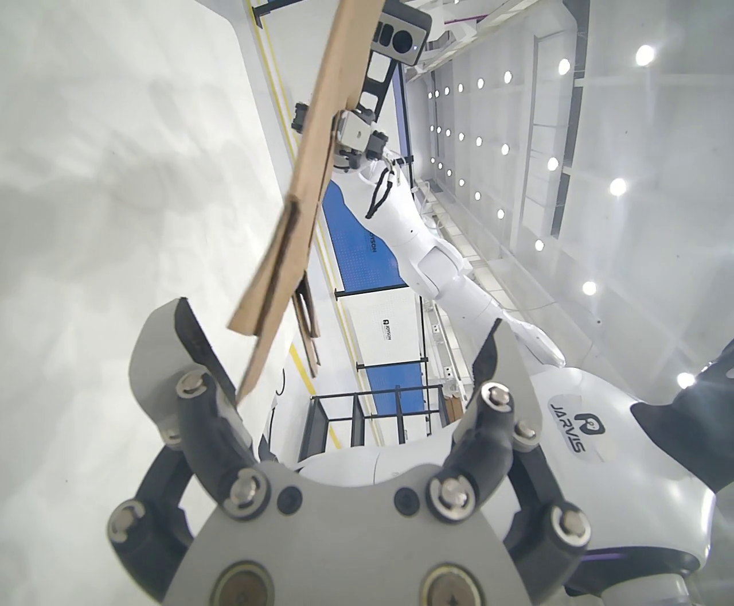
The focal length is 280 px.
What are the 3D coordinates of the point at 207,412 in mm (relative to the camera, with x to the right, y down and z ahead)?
(-39, 29, 74)

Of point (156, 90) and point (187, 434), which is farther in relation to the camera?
point (156, 90)

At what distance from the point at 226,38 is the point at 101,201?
44.8 centimetres

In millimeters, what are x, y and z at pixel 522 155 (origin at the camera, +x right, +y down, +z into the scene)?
(2708, -2401, 4171)

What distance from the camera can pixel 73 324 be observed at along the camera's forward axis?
18.7cm

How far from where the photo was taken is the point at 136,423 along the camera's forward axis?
22.8 centimetres

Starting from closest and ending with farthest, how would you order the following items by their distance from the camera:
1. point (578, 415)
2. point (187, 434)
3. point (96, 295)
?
point (187, 434), point (96, 295), point (578, 415)

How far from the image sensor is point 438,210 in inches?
241.35

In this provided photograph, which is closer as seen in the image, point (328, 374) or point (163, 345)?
point (163, 345)

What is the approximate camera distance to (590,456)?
0.32 m

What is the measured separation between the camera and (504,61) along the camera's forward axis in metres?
4.07

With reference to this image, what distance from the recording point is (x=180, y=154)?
32.0cm

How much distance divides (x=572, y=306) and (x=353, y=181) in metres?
4.62

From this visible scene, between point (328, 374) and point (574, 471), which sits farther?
point (328, 374)

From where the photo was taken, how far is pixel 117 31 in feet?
0.76

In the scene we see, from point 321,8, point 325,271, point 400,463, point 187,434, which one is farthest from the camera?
point 325,271

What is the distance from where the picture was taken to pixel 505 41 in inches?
154.22

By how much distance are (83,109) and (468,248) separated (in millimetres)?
6535

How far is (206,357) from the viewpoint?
9.4cm

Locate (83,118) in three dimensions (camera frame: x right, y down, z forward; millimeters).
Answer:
(-218, -154, 201)

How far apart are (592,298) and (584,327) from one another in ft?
1.44

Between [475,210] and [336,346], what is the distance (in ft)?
15.88

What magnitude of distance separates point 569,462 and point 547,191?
485.4 cm
